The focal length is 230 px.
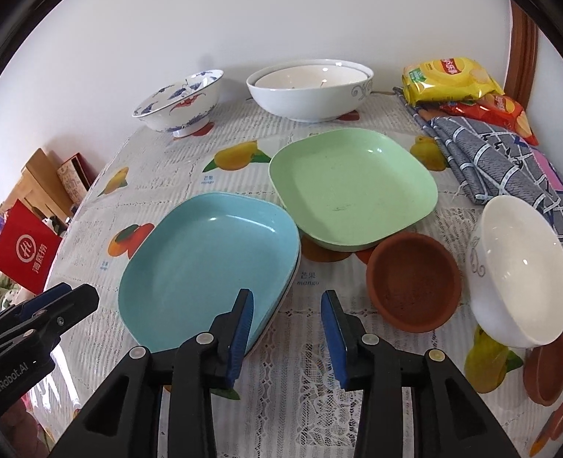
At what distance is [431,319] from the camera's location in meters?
0.114

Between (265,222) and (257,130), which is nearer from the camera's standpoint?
(265,222)

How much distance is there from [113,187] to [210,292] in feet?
0.999

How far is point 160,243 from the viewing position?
0.193 meters

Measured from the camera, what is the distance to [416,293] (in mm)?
140

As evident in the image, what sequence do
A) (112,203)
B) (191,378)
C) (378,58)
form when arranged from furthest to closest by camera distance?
(378,58)
(112,203)
(191,378)

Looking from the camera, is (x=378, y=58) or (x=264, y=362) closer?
(x=264, y=362)

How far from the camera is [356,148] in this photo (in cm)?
24.2

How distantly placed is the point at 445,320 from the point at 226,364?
128 millimetres

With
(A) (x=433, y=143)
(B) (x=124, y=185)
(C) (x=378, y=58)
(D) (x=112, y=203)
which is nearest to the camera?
(A) (x=433, y=143)

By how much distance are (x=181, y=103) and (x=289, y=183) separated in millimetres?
218

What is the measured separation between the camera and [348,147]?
0.242 meters

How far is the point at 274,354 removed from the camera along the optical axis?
14.2 cm

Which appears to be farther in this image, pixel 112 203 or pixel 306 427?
pixel 112 203

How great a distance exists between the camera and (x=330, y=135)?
235mm

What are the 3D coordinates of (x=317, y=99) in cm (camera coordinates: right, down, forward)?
(4.3, -16.0, 24.6)

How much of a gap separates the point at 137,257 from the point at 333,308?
174 mm

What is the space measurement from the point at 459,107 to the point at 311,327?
1.362 feet

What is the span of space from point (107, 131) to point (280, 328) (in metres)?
0.704

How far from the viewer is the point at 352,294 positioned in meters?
0.159

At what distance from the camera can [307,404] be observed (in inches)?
4.62

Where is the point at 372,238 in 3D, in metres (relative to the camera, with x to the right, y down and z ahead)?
(0.077, 0.007, 0.182)

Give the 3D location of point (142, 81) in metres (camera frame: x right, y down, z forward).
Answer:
(-0.331, -0.354, 0.383)
